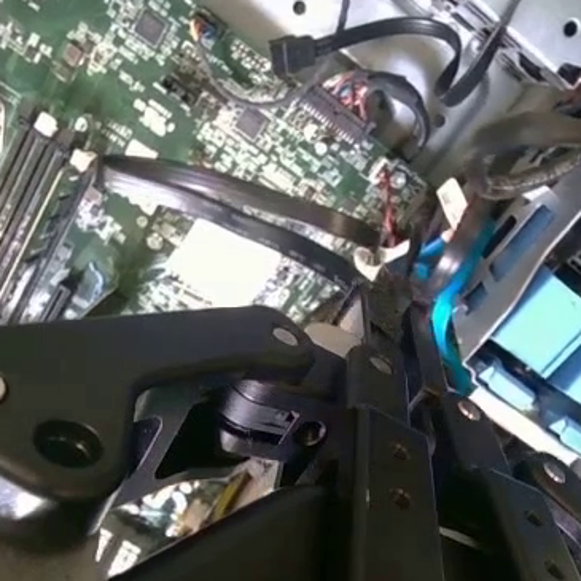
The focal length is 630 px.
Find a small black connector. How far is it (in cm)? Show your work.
Location: (293, 54)
Edge pixels: (270, 57), (316, 52)
Span in pixels = √((316 - 270)² + (57 - 52)²) = 46 px
Actual span ≈ 1.9 cm
Distance from the camera = focal length × actual span / span in pixels = 630 × 1.9 / 46 = 26.0 cm
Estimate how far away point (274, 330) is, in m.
0.110
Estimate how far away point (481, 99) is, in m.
0.301
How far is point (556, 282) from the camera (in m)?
0.186
